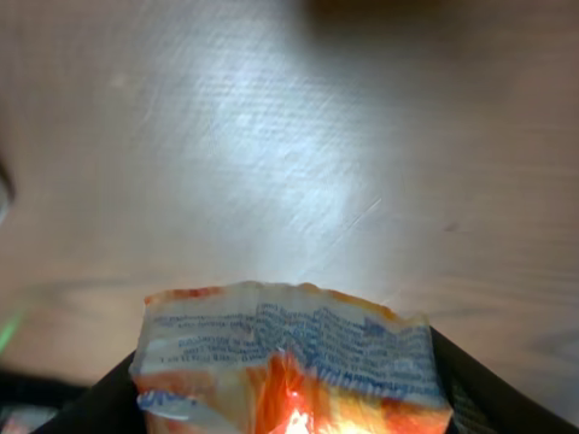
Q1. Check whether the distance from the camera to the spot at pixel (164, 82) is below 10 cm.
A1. No.

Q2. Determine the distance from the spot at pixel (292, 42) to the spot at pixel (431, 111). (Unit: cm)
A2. Approx. 5.7 cm.

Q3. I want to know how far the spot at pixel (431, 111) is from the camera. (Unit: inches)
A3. Approx. 5.8 in.

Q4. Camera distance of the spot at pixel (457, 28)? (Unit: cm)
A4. Approx. 12.6 cm.

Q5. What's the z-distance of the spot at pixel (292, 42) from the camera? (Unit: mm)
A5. Approx. 135 mm.

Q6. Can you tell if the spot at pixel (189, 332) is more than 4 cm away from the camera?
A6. Yes.

